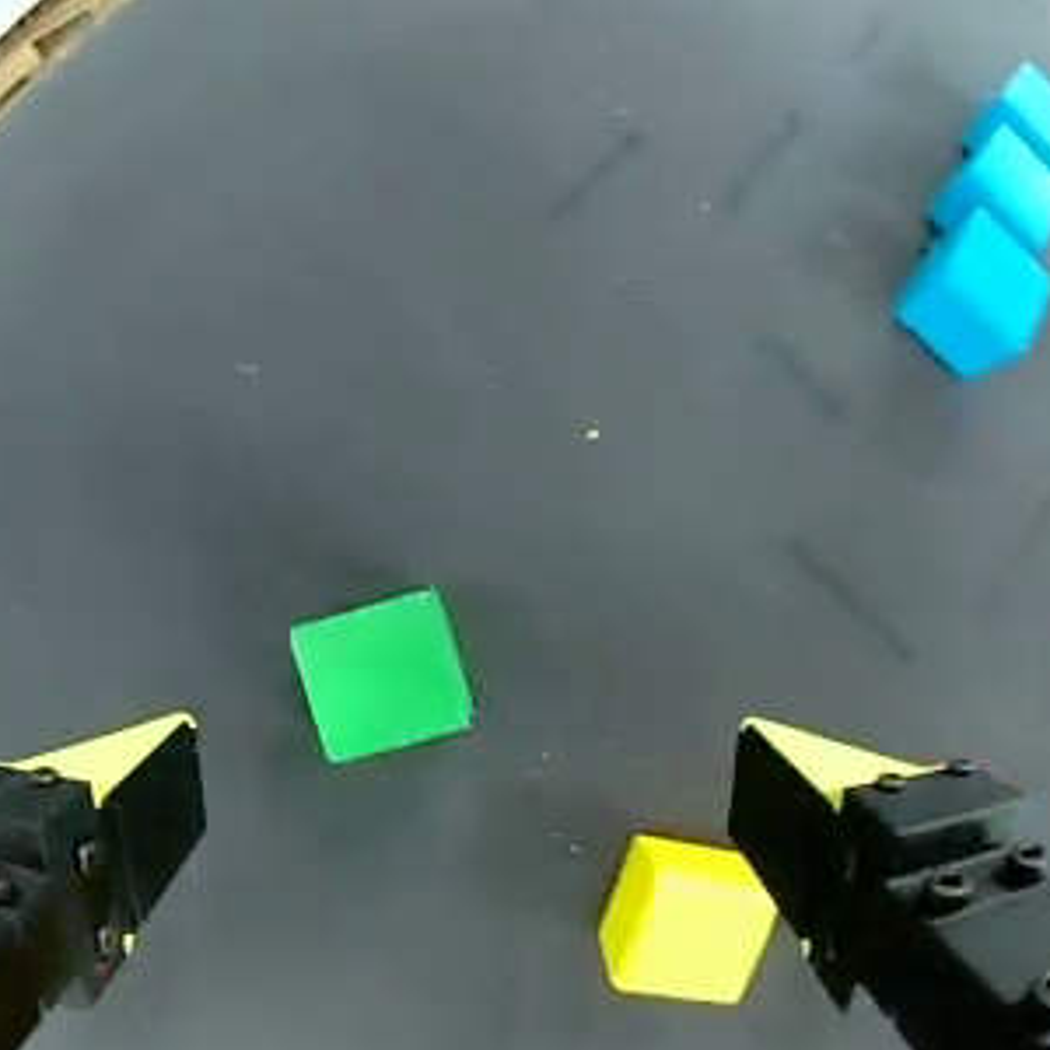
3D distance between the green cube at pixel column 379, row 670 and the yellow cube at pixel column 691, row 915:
8.7 centimetres
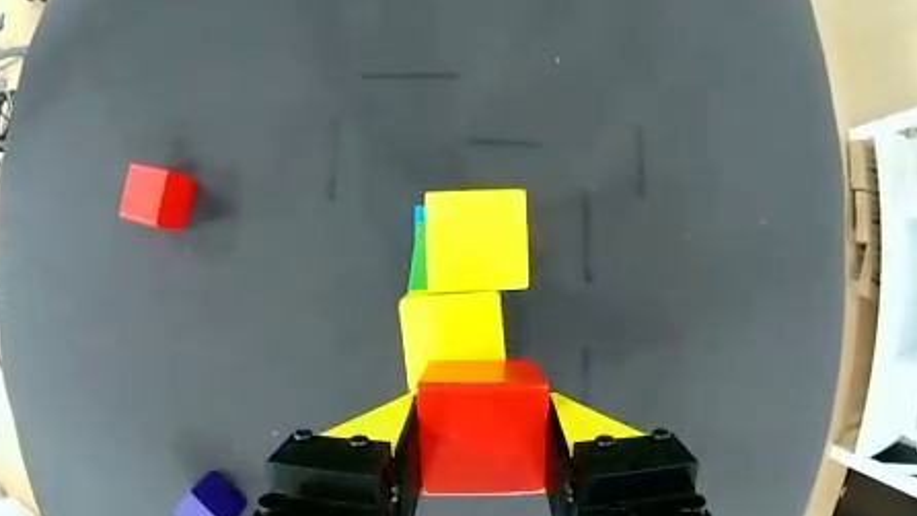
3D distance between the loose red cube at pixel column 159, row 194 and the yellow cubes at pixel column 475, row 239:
17.0 centimetres
